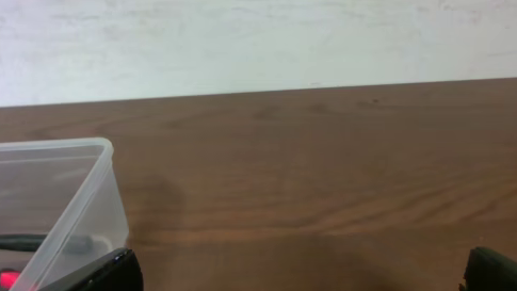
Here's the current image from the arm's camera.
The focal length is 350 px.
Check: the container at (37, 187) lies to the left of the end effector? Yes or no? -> yes
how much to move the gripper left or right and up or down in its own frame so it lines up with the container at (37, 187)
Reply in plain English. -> The gripper should go 24.6 cm to the left and 9.5 cm down.
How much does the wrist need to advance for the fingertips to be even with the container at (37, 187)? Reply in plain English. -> Something like 20.7 cm.
